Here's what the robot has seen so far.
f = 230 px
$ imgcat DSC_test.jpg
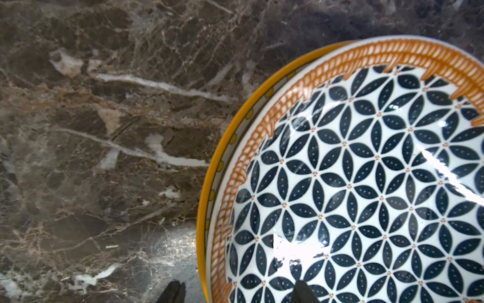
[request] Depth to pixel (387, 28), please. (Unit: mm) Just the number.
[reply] 178
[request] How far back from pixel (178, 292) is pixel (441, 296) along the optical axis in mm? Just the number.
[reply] 77
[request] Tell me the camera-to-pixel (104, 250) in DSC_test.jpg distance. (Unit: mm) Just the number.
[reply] 142
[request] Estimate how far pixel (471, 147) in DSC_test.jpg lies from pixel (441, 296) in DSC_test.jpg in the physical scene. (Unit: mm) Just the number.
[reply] 99
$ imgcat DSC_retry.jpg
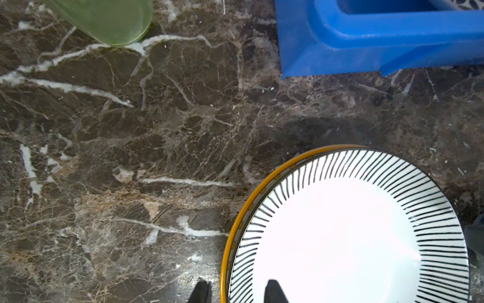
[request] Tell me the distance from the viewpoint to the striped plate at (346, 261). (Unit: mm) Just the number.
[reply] 210
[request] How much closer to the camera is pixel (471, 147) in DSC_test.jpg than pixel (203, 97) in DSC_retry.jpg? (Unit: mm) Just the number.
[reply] 56
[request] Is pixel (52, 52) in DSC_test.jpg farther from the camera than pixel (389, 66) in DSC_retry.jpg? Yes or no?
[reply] No.
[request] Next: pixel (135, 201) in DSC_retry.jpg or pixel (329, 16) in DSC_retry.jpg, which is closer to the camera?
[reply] pixel (329, 16) in DSC_retry.jpg
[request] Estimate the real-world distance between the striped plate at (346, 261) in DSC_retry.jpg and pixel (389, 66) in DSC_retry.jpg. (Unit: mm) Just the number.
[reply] 171
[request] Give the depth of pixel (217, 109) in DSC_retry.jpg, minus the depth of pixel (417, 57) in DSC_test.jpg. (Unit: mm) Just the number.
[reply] 86
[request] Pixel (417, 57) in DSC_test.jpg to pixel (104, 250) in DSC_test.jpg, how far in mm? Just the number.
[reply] 208
